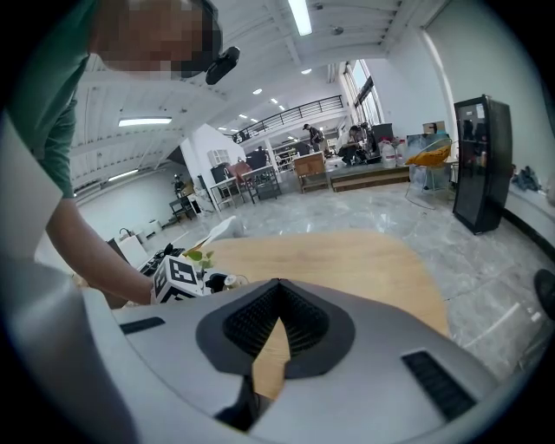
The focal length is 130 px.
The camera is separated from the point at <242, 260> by 49 cm.
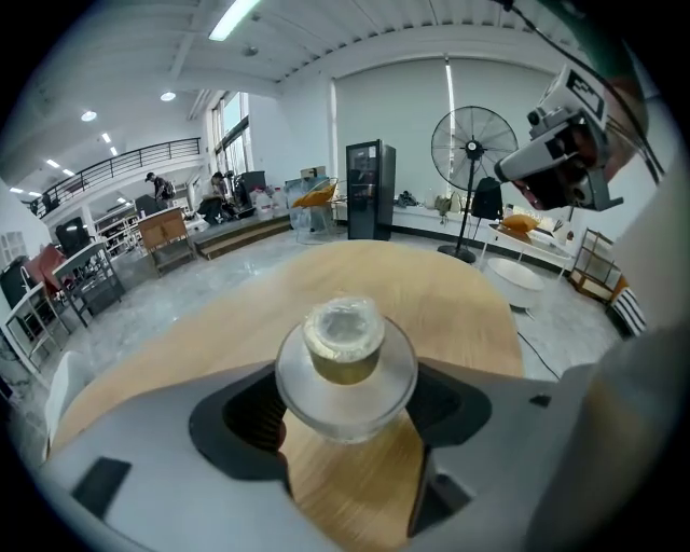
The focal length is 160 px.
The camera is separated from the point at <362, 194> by 157 cm.
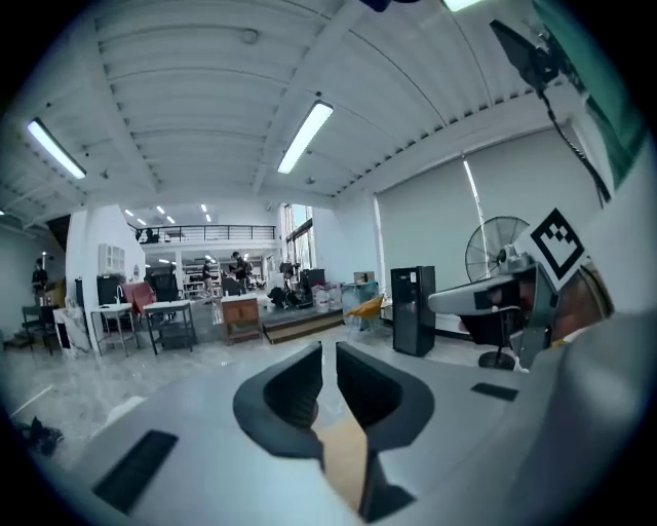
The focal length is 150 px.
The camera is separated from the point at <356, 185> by 310 cm.
